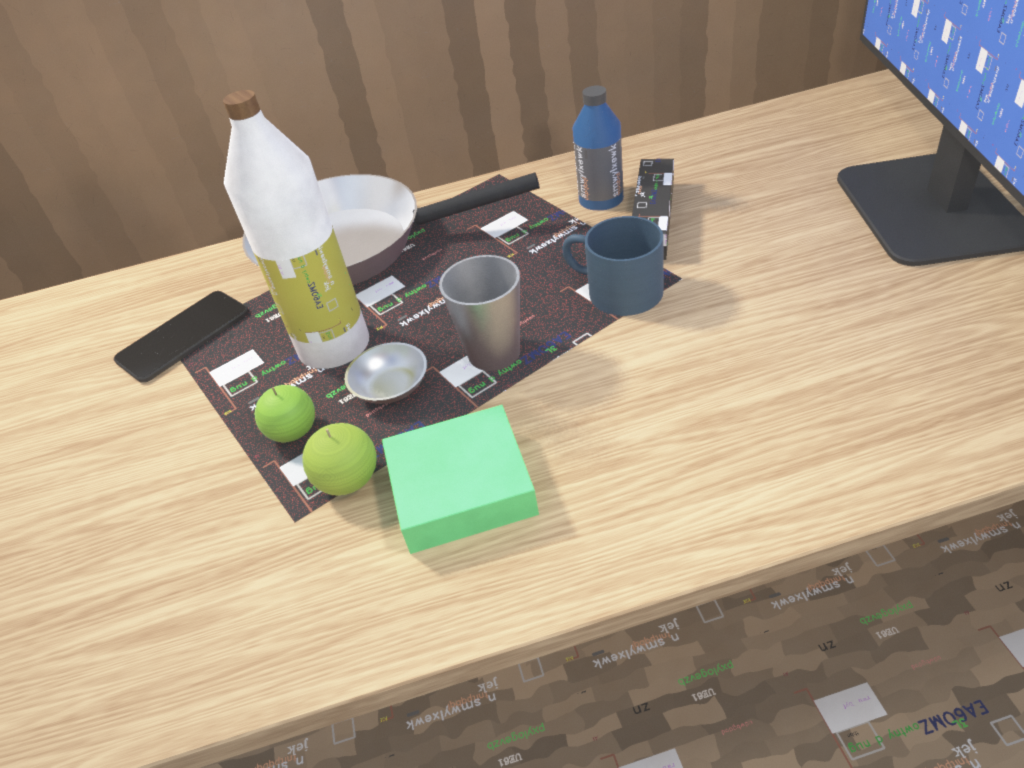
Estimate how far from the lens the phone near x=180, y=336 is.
approximately 100.9 cm
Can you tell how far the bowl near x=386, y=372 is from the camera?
approximately 91.4 cm
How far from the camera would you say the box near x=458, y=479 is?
approximately 74.3 cm
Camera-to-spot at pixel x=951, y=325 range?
approximately 85.4 cm
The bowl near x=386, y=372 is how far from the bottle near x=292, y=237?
approximately 18.5 cm
